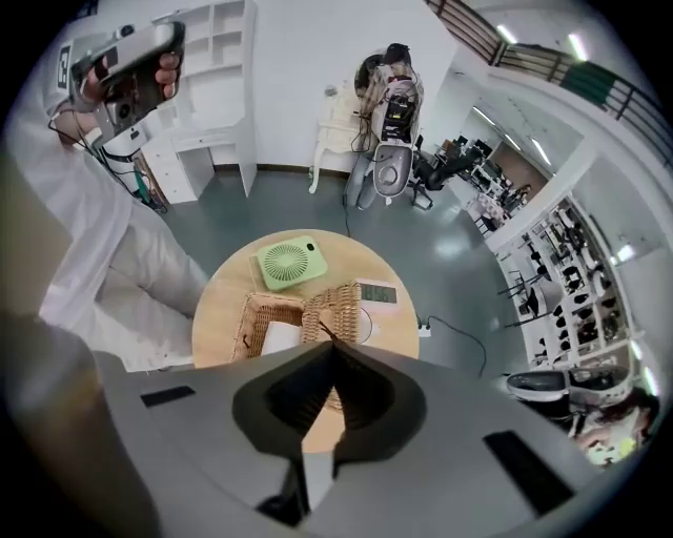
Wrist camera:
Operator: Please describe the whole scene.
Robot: A wide fisheye view shows a large indoor room with a grey floor, where a gripper reaches over a wooden table holding a wicker basket, a green vented device and a small digital display. A person in light clothing stands at the left holding a handheld device, and another person with a backpack is by a white table at the back. Desks and shelves full of items fill the right side.
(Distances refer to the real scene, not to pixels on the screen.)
Operator: what is distance between the spot at pixel 469,311 and the spot at pixel 270,259
Round it.
Robot: about 199 centimetres
Operator: distance from the box at pixel 250,315 to the point at pixel 339,308? Round it.
Robot: about 20 centimetres
Operator: How far back from the lens is the point at pixel 339,308? Round it.
Robot: about 23 centimetres
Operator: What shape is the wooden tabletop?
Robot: It looks round.
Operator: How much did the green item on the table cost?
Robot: The photo can't show its price.
Operator: What's the camera depth reading for the small display at pixel 379,293? Round it.
Robot: about 38 centimetres
